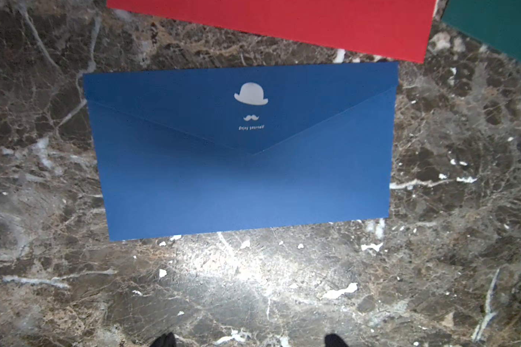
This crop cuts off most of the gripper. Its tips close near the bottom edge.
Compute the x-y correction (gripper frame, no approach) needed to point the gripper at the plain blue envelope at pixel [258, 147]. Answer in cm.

The gripper should go 1.1 centimetres to the right and 4.2 centimetres up.

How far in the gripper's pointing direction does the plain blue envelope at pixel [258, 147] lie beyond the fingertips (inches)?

Approx. 4.5 inches.

